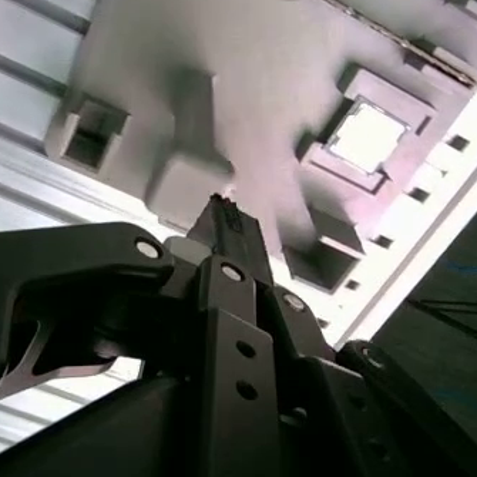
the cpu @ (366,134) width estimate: 3.6 centimeters.
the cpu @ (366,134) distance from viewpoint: 33.3 centimeters.
